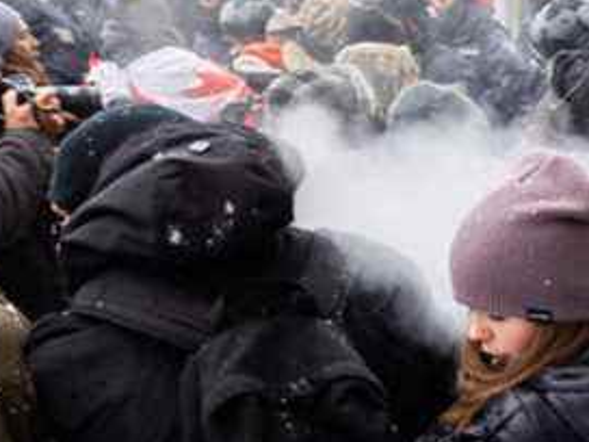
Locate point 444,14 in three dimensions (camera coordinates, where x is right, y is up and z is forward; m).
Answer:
(1.05, 1.44, 5.65)

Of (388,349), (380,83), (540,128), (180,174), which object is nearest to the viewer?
(180,174)

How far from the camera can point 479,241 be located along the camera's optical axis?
1.75 m

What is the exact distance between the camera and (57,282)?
357 centimetres

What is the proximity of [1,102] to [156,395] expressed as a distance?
2415 millimetres

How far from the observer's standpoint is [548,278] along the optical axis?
5.50 feet

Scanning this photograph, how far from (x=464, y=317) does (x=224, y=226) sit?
3.05ft

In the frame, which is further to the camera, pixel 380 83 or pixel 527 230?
pixel 380 83

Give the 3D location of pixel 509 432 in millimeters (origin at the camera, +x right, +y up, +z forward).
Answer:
(421, -406, 1632)

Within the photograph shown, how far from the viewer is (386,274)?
206 cm

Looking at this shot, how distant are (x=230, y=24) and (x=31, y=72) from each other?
5.08 ft

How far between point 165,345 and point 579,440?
81 cm

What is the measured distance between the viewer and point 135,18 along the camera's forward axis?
6.18 m

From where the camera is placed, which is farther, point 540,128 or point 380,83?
point 380,83

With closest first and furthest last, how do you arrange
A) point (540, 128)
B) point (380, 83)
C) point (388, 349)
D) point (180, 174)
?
point (180, 174) < point (388, 349) < point (540, 128) < point (380, 83)

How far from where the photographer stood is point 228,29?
18.7ft

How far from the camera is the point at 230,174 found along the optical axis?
166cm

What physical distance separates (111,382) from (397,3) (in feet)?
14.1

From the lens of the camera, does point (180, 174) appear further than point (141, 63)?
No

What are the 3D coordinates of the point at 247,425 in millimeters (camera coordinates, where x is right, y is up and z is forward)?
(-74, -345, 1480)

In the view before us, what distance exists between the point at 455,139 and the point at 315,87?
0.64 m

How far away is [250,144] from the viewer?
1.81 meters

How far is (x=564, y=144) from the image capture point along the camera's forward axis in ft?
10.1
